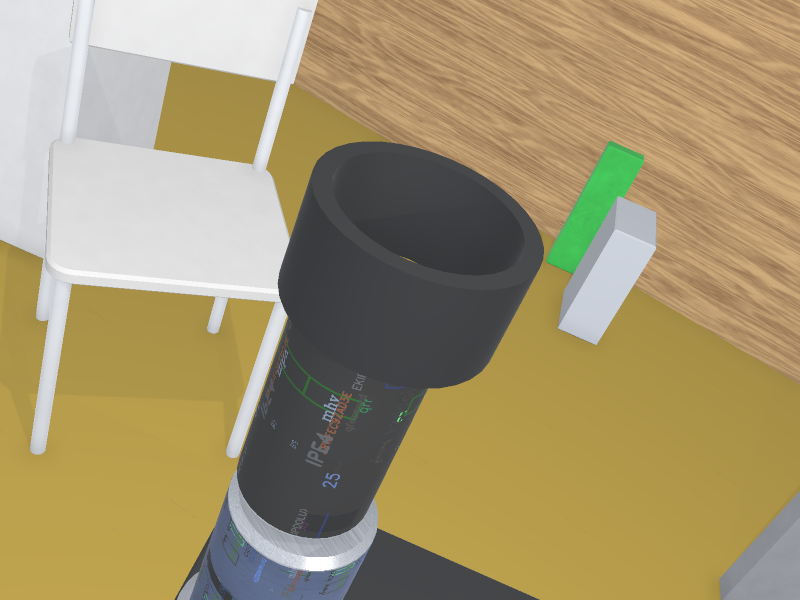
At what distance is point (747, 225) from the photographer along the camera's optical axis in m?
2.775

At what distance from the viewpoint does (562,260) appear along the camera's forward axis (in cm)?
293.6

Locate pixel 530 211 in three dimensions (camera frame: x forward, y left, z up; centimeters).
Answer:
(309.8, -44.0, 29.9)

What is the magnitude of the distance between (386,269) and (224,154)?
259.7 centimetres

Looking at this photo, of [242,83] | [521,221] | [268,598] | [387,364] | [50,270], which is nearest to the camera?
[387,364]

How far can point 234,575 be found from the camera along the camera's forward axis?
0.428 metres

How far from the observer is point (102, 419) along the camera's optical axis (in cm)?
187.0

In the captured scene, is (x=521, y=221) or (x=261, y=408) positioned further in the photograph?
(x=261, y=408)

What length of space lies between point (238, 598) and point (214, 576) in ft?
0.060

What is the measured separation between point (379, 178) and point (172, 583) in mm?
1441

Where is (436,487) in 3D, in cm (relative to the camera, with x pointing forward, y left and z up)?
(203.5, -8.1, -41.6)

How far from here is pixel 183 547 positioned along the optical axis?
1.704 m

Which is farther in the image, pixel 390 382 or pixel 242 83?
pixel 242 83

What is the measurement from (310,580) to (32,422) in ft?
5.092

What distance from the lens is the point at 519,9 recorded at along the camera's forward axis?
9.302ft

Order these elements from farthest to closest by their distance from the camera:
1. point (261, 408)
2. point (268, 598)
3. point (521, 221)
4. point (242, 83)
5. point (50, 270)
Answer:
1. point (242, 83)
2. point (50, 270)
3. point (268, 598)
4. point (261, 408)
5. point (521, 221)

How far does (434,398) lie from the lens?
2.264m

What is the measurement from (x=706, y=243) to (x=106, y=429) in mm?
1895

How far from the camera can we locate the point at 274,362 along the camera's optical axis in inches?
15.33

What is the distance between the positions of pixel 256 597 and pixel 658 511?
1.958 meters

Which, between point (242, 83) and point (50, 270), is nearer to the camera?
point (50, 270)

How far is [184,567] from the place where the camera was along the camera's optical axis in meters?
1.672

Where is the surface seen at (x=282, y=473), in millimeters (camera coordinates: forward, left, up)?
(394, 50, -75)
